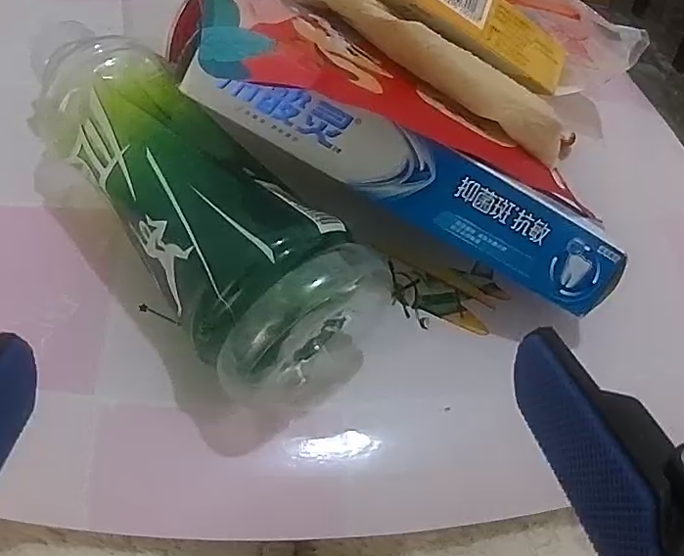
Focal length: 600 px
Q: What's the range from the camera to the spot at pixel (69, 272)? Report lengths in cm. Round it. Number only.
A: 25
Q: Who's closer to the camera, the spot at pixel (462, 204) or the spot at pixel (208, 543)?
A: spot at pixel (208, 543)
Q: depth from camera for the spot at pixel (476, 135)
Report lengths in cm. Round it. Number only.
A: 23
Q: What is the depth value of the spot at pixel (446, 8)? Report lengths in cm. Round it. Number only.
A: 26
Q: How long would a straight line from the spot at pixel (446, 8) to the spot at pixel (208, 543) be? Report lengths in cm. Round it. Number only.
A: 25
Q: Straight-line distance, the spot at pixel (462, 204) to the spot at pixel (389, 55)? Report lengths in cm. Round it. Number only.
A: 8
